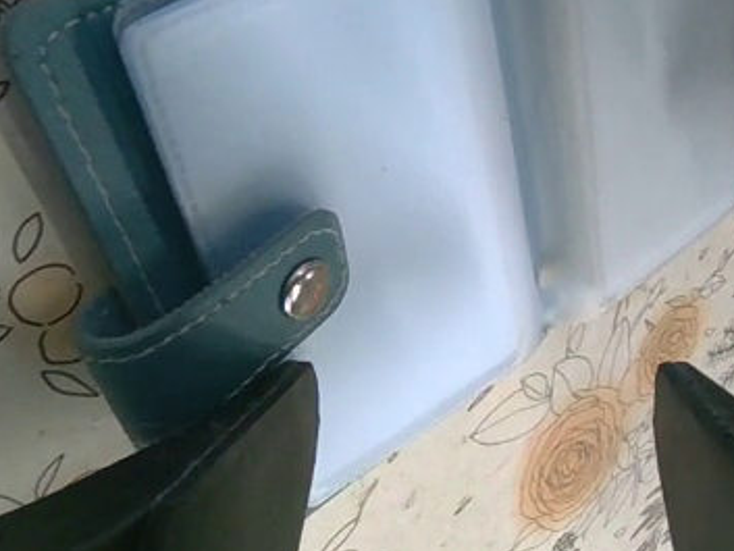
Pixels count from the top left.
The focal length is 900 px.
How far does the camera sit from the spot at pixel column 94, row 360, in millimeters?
125 millimeters
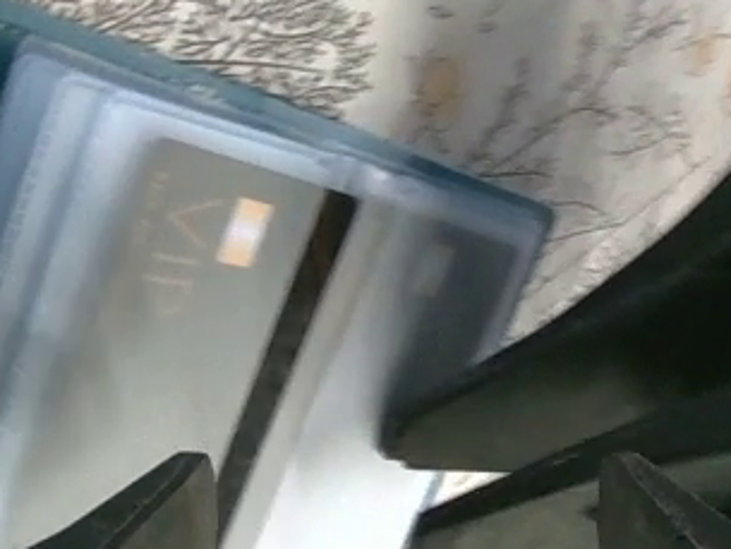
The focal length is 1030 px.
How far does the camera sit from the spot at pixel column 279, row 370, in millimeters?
187 millimeters
